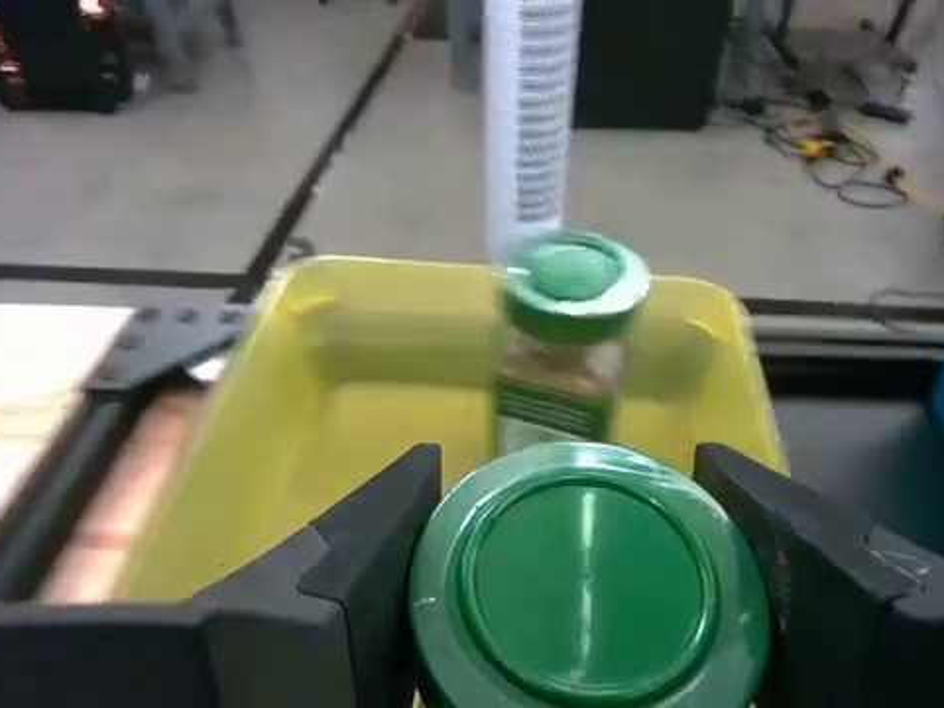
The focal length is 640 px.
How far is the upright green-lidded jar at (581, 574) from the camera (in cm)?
8.2
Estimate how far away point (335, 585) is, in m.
0.062
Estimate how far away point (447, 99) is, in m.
2.696
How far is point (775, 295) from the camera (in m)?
1.787
